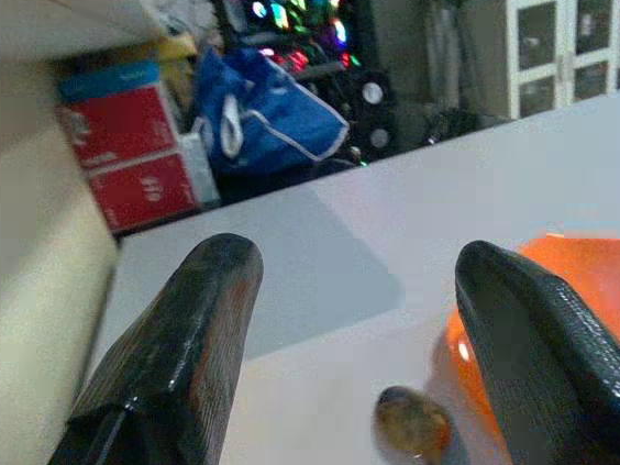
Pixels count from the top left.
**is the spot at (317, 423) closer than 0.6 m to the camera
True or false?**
true

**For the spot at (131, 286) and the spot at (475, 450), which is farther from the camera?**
spot at (131, 286)

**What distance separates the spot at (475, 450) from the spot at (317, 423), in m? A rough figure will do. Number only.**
0.10

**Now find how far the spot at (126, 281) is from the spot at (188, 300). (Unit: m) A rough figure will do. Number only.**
0.51

